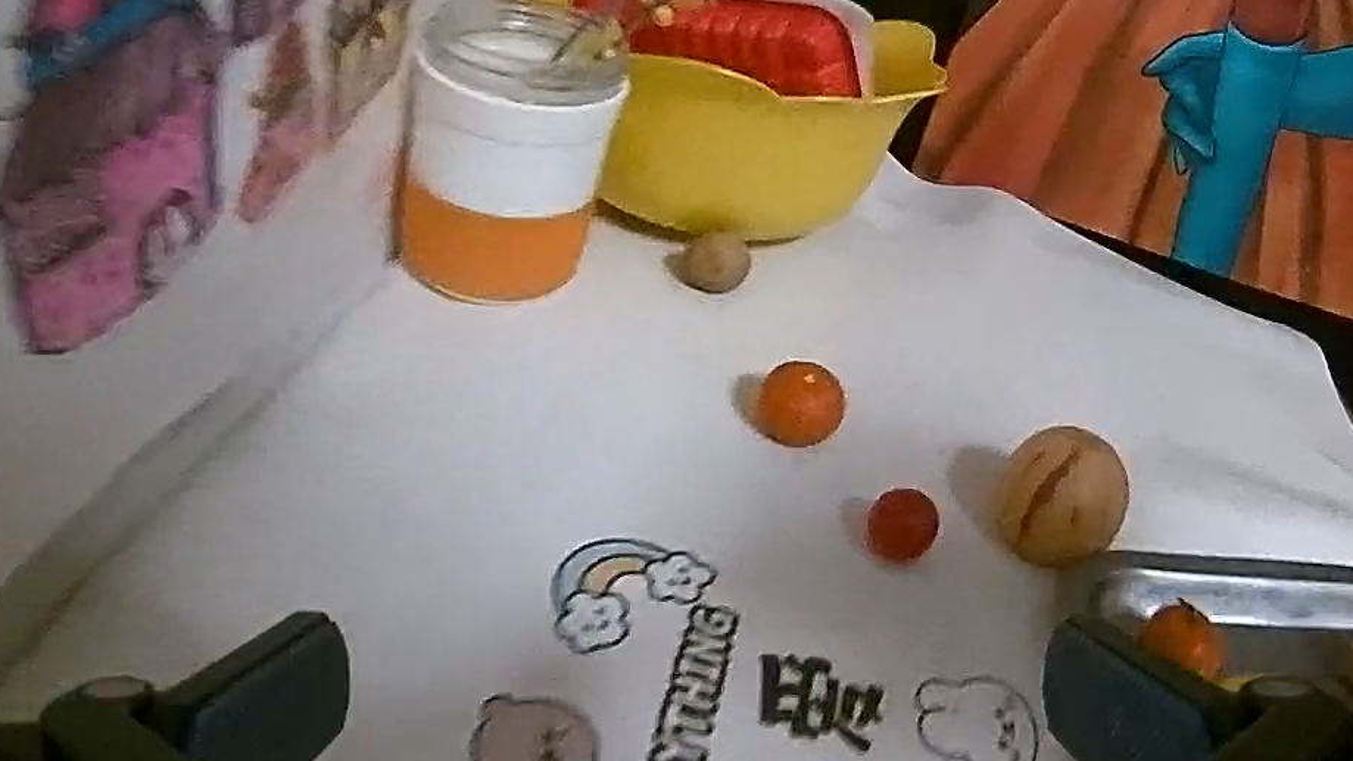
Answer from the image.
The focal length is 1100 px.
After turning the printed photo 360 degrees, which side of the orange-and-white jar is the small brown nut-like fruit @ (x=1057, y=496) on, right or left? right
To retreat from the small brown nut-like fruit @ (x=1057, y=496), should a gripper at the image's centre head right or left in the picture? left
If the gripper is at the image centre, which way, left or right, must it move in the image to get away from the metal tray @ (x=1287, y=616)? left
